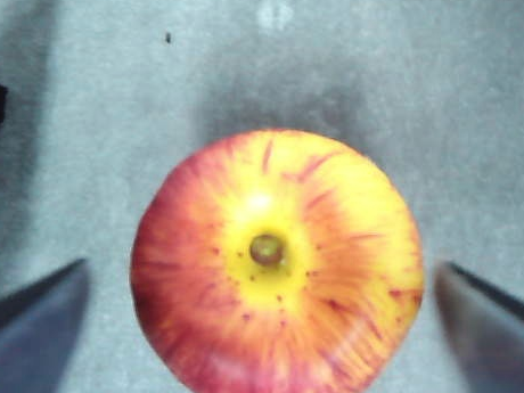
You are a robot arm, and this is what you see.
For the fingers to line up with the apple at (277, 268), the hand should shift 0.2 cm right.
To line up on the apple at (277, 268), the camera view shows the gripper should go up.
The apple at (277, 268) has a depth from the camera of 11.0 cm.
